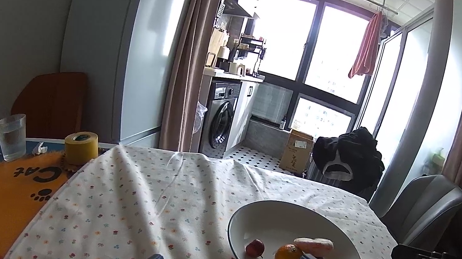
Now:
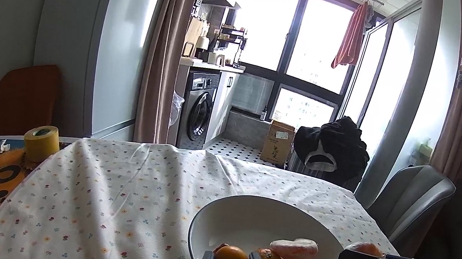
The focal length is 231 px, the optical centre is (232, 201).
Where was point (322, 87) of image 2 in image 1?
[339, 97]
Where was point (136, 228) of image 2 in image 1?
[179, 226]
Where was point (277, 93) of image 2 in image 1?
[296, 103]
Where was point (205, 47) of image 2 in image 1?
[226, 57]
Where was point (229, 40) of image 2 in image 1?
[248, 50]
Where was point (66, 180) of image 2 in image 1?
[109, 183]
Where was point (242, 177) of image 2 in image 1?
[267, 185]
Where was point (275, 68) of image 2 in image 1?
[294, 78]
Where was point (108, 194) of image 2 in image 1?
[150, 196]
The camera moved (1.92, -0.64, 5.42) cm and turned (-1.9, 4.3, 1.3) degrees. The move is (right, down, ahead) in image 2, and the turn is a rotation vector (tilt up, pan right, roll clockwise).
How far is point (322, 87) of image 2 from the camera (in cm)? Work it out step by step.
Match in image 1: (339, 97)
Lens distortion: too large to triangulate
Depth: about 231.5 cm
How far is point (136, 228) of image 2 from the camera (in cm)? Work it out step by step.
Match in image 1: (179, 226)
Lens distortion: too large to triangulate
Depth: about 26.8 cm
